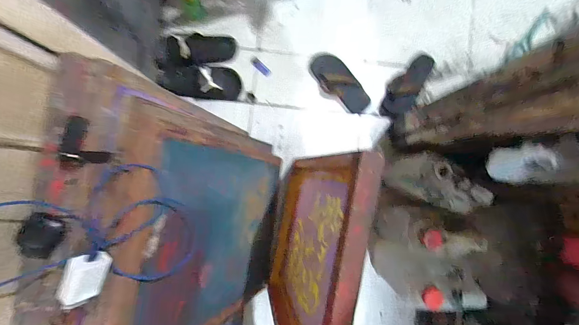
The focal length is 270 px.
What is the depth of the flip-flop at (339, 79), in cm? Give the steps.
Endpoints: (315, 54), (362, 113)
Real span ≈ 27.6 cm
Span in pixels = sqrt((362 - 315)^2 + (113 - 54)^2) = 75 px
Depth = focal length * real span / span in pixels = 270 * 27.6 / 75 = 99.4 cm
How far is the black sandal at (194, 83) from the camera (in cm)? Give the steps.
Endpoints: (157, 80), (242, 84)
Real span ≈ 30.6 cm
Span in pixels = sqrt((242 - 157)^2 + (84 - 80)^2) = 85 px
Depth = focal length * real span / span in pixels = 270 * 30.6 / 85 = 97.2 cm
